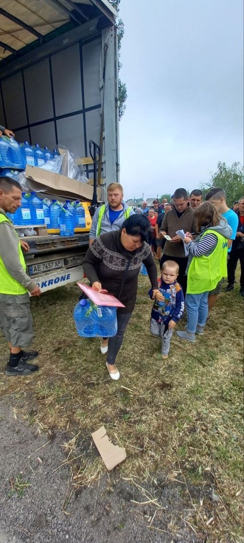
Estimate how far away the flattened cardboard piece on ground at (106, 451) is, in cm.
165.9
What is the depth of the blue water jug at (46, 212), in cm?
306.4
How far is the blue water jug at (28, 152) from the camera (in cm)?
338.7
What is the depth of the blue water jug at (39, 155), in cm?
357.0
